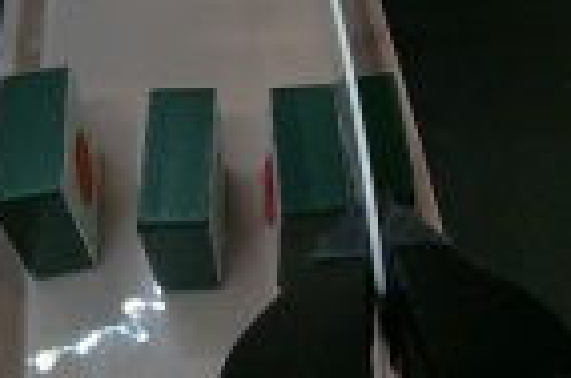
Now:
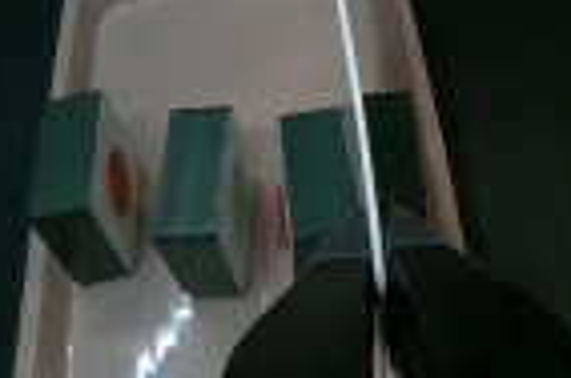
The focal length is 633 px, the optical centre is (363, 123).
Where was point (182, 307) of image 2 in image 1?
[155, 300]
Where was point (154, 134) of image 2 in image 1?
[116, 118]
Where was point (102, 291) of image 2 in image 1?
[61, 286]
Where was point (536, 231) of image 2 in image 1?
[508, 221]
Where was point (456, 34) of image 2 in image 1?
[422, 29]
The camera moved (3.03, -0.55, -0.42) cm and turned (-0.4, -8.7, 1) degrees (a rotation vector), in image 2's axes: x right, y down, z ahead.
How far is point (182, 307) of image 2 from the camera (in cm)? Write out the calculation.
Same point in image 1: (155, 300)
Lens distortion: small, but non-square pixels can throw off triangulation
Depth ≈ 24.6 cm
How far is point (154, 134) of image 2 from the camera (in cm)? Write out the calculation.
Same point in image 1: (116, 118)
Lens distortion: small
With the camera's turn undone = (116, 118) rotated by (0.4, 8.7, -1) degrees = (221, 117)
Disparity in x = 221 - 154 = 67 px
Pixels from centre = 221 - 363 = -142 px
Depth = (focal length × move right - pixels from centre × move ahead) / disparity = (633 × 3.03 - (-142) × (-0.42)) / 67 = (1917.99 - 59.64) / 67 = 1858.35 / 67 = 27.7 cm
